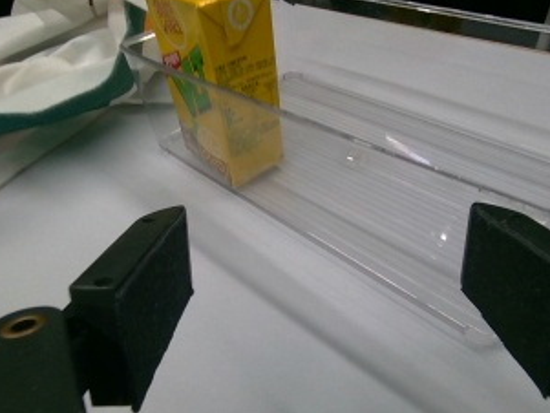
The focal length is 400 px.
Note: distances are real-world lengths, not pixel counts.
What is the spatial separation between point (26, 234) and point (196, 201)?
103 mm

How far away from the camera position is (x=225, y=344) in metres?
0.172

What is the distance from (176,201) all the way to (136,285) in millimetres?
189

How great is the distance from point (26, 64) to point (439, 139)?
1.074 feet

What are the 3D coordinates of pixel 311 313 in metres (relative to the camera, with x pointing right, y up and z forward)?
(0.017, -0.048, 0.178)

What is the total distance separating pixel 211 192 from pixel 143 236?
0.571ft

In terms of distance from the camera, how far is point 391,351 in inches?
6.28

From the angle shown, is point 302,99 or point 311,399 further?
point 302,99

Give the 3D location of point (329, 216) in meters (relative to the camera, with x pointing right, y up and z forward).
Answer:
(0.030, -0.005, 0.212)

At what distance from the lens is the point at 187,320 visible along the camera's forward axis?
0.183m

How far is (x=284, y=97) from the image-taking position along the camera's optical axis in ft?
1.123

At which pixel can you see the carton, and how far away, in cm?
(222, 83), 20.1 cm

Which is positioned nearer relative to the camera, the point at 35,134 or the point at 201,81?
the point at 201,81

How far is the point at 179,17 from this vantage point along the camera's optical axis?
19.5 centimetres

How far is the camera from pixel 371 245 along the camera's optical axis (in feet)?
0.644

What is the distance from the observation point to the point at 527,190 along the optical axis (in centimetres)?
22.7

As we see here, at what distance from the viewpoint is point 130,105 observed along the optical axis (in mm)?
354

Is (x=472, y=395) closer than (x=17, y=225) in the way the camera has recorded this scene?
Yes

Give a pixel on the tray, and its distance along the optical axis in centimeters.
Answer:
(475,136), 27.2 centimeters
